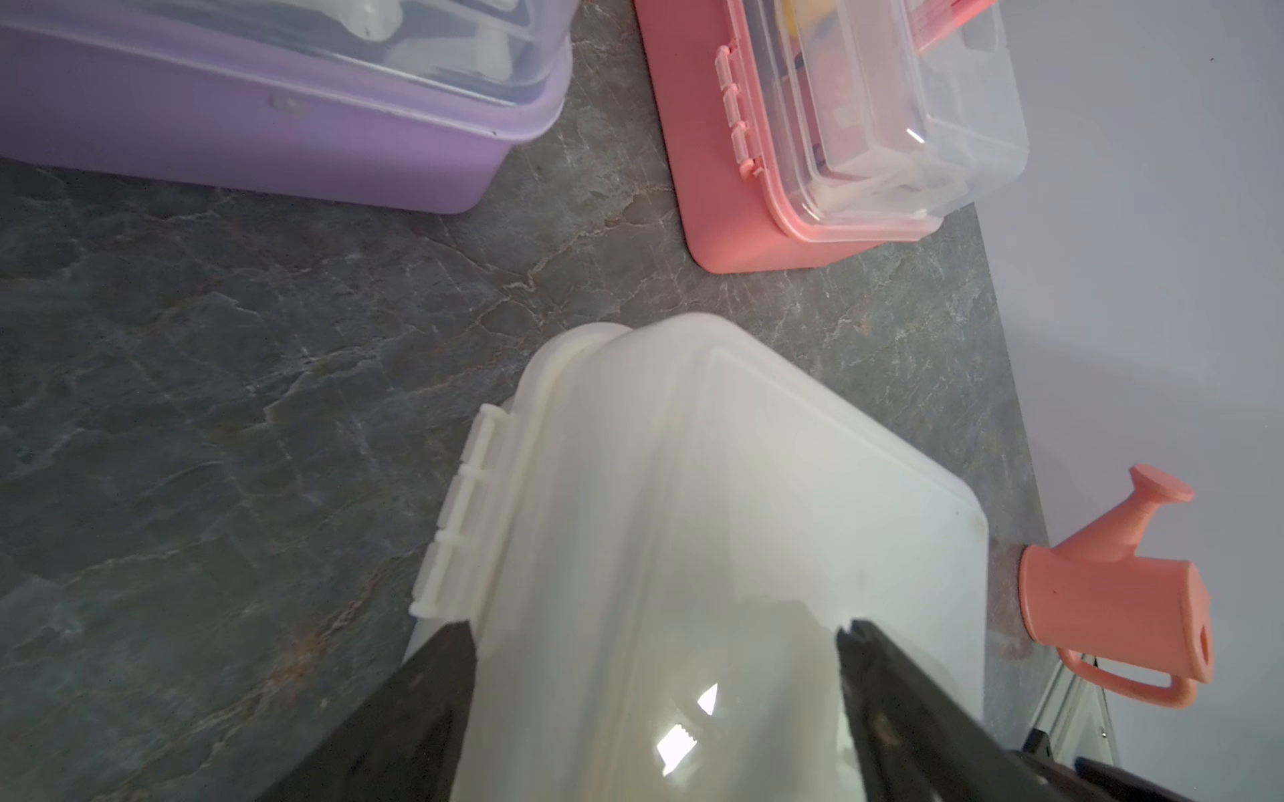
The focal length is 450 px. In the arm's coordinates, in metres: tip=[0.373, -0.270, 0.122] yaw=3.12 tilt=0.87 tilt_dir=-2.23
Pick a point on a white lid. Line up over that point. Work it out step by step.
White lid: at (479, 48)
Going straight down, the gripper lands at: (494, 574)
Offset right in the image ≈ -0.039 m
Offset up in the image ≈ 0.136 m
Image right, in the arm's axes = (cos(yaw), sin(yaw)) = (cos(3.12), sin(3.12)) = (-1.000, 0.022)
Image up, in the arm's axes = (-sin(yaw), cos(yaw)) = (-0.022, -1.000)
Move = offset right · image right + offset up · image up = -0.039 · (-1.000, 0.022) + 0.136 · (-0.022, -1.000) = (0.036, -0.137) m
Target = tip + move = (0.373, -0.270) + (0.036, -0.137) = (0.409, -0.407) m
Distance to move = √(0.036² + (-0.137)²) = 0.142 m
Lined up already (within 0.02 m)? 0.142 ≥ 0.02, so no
